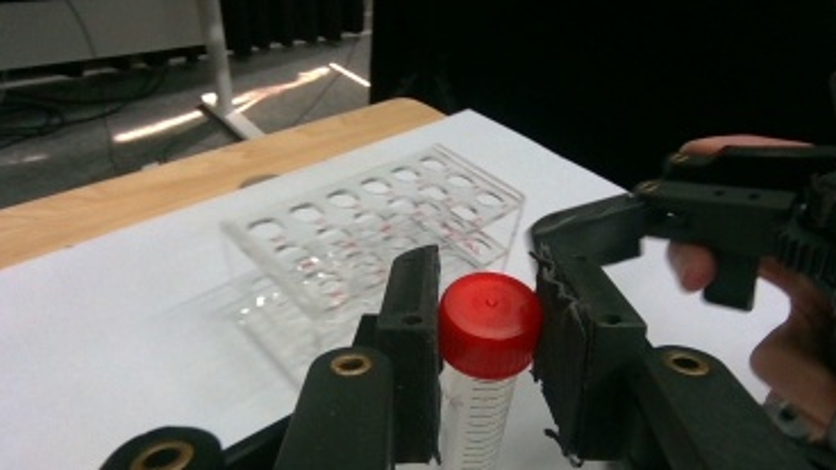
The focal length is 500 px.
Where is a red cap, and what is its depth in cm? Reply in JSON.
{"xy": [491, 316], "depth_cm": 8.8}
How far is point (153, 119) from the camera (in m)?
1.622
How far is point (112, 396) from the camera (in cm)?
24.5
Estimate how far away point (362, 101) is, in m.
1.943
